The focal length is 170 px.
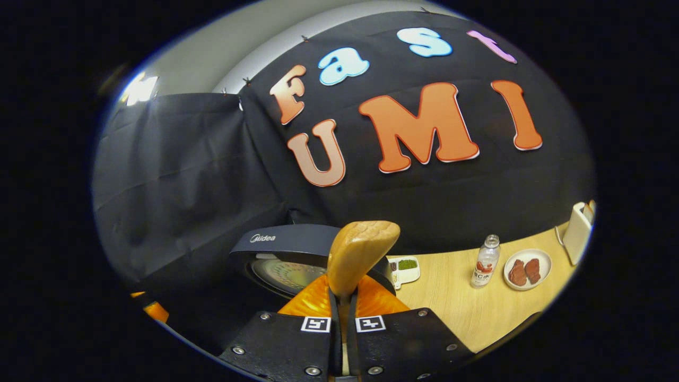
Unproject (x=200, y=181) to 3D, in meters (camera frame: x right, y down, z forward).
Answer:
(-0.740, -0.084, 0.676)

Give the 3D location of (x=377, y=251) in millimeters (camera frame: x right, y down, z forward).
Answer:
(20, 34, 84)

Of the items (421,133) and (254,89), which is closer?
(421,133)

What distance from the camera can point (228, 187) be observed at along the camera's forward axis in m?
0.782

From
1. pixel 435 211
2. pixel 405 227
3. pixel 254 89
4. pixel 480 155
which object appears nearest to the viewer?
pixel 480 155

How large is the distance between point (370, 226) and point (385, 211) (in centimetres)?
58.9

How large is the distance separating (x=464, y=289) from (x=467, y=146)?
50.9 cm

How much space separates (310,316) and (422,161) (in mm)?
574

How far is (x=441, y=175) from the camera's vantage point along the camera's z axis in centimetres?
50.1

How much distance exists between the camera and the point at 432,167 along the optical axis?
1.671 ft

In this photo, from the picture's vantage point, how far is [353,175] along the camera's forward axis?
663mm

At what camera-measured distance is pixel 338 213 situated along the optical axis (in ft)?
2.530

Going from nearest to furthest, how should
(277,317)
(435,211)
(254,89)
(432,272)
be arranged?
(277,317) → (432,272) → (435,211) → (254,89)

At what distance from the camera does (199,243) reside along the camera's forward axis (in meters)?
0.605

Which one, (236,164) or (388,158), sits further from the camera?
(236,164)

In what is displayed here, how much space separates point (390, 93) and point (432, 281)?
729mm

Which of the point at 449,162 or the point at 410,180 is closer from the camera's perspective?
the point at 449,162

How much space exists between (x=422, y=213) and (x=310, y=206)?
1.740 ft

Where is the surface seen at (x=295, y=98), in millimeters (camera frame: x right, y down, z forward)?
(-208, -506, 655)

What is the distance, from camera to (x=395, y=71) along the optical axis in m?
0.422

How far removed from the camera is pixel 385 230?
0.086m

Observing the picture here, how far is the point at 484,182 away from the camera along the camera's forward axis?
42.4 centimetres

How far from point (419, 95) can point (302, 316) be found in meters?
0.640
